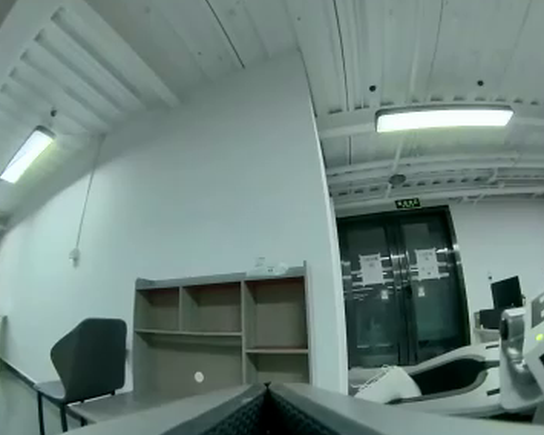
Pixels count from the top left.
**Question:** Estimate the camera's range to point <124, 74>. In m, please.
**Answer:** 1.548 meters

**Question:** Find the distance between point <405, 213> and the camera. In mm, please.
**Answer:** 3486 millimeters

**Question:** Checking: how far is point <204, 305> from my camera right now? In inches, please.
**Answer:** 39.4 inches

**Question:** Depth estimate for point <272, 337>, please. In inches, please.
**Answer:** 33.8 inches

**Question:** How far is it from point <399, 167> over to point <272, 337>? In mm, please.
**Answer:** 2567 millimeters

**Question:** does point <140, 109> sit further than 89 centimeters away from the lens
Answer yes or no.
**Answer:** Yes

